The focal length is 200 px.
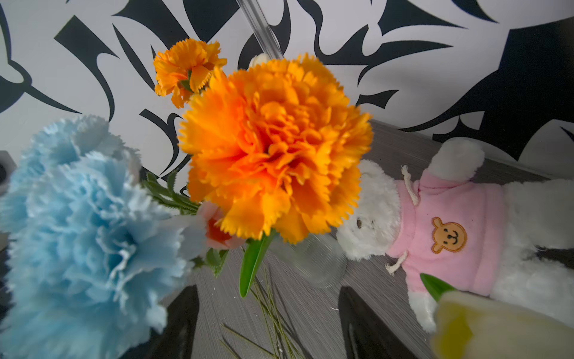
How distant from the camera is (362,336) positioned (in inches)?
2.75

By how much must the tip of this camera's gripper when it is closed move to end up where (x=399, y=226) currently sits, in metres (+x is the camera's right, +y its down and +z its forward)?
(0.159, 0.004, 0.164)

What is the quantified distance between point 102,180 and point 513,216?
1.091ft

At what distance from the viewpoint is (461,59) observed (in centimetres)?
27.0

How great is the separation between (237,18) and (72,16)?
0.326 meters

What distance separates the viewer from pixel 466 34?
24.9 centimetres

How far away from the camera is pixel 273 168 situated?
0.067m

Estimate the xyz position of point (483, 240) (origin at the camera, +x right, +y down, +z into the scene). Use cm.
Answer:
(21.8, 5.8, 21.1)

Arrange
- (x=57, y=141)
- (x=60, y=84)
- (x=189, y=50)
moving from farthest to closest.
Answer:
(x=60, y=84), (x=189, y=50), (x=57, y=141)

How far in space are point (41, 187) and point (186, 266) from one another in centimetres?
5.9

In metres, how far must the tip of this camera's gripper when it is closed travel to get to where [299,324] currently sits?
0.304

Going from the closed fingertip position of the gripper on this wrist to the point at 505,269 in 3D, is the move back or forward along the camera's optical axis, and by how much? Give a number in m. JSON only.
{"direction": "forward", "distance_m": 0.109}

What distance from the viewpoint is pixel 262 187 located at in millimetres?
68

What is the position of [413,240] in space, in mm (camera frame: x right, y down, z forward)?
(174, 71, 255)

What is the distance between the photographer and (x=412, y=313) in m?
0.274

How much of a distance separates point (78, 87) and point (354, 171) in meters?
0.584

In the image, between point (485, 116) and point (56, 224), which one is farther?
point (485, 116)

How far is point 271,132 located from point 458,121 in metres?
0.409

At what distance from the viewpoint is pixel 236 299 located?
0.425 metres

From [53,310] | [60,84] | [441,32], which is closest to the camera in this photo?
[53,310]

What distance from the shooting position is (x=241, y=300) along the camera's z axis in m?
0.418

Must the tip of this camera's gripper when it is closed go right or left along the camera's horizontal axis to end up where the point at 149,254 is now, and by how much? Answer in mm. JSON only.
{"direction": "left", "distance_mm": 41}

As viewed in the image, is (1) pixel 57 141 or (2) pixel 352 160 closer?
(2) pixel 352 160

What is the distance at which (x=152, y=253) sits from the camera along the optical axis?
64mm

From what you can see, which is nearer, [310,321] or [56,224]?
[56,224]

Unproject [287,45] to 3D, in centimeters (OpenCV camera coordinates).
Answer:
(2.9, -32.8, 52.3)

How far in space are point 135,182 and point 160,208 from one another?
0.013m
